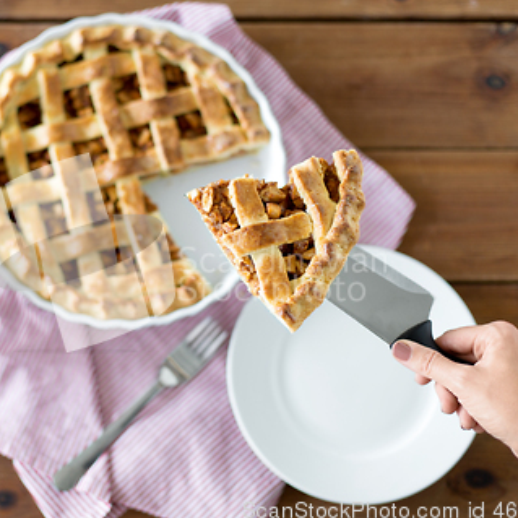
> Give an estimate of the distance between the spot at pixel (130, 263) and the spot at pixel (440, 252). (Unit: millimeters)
The distance separating the spot at pixel (130, 263) and the spot at pixel (440, 252) is roughly 278 mm.
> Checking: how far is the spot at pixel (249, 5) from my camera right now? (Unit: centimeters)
Looking through the camera, the spot at pixel (249, 5) is about 76.6 cm away.
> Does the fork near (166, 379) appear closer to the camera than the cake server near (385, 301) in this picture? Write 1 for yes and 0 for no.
0
